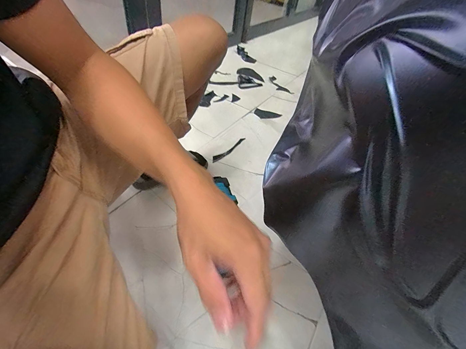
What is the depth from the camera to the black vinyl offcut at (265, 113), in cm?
117.6
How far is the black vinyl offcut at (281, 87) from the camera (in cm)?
141.3
